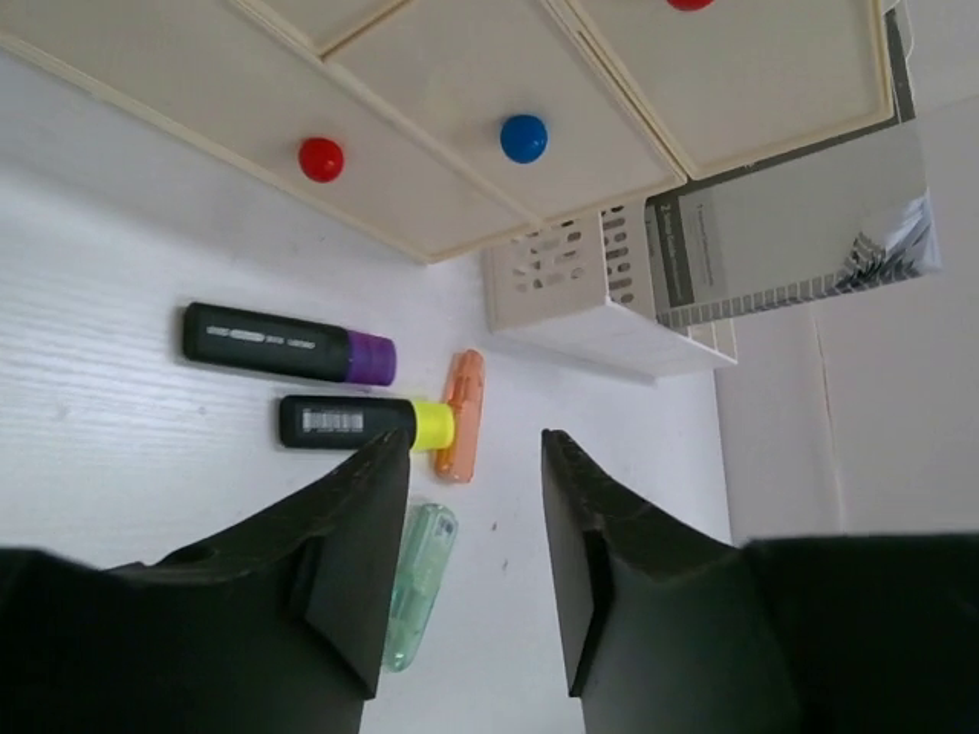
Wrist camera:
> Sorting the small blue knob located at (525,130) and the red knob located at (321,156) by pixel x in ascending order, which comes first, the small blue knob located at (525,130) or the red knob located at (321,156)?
The red knob.
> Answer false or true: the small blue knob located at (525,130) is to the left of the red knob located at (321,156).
False.
